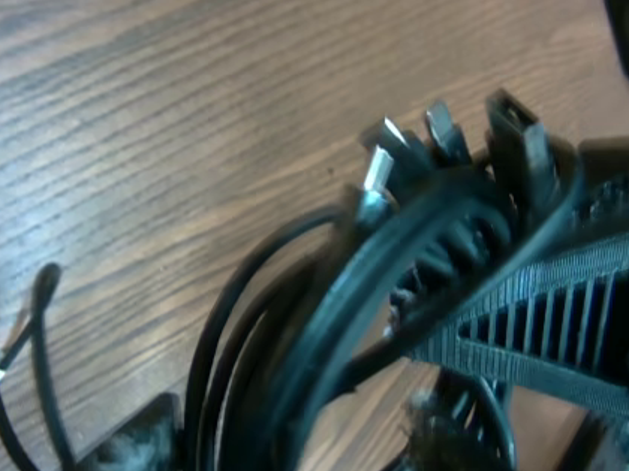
Is the surface at (547, 438) nearer than 43 inches to the camera or not?
(1) No
(2) Yes

2

What is the distance between the surface at (547, 438) and the surface at (89, 210), measured point to point?
(1) 28.8 inches
(2) 17.6 inches
(3) 10.8 inches

2

need distance the surface at (414, 115) to the surface at (45, 41)
(1) 5.7 inches
(2) 18.5 inches
(3) 10.3 inches

3

Camera-to-surface at (414, 115) range?
(1) 7.7 inches
(2) 21.7 inches
(3) 10.9 inches
(4) 15.4 inches

4

How far away does the surface at (89, 296) sit from the point where this was shot?
(1) 9.0 inches
(2) 15.7 inches

1

How far does the surface at (89, 210) lie from the point of view of this shot?
(1) 9.2 inches
(2) 4.2 inches
(3) 1.9 inches

1

does the surface at (45, 41) exceed 4.4 inches in distance from the camera
(1) Yes
(2) No

1

